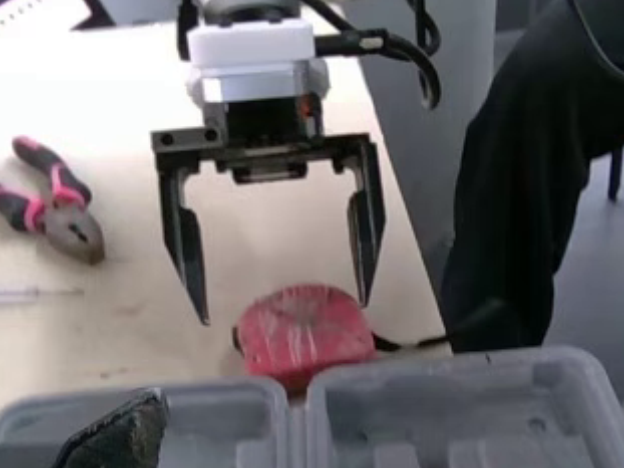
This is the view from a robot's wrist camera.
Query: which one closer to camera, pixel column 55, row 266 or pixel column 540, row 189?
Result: Pixel column 55, row 266 is nearer.
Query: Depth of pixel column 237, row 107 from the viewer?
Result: I'd say 333 millimetres.
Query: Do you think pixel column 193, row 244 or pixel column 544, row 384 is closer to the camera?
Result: Pixel column 544, row 384 is the nearer one.
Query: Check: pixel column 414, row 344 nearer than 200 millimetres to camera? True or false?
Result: false
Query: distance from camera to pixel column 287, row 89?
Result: Depth: 320 millimetres.
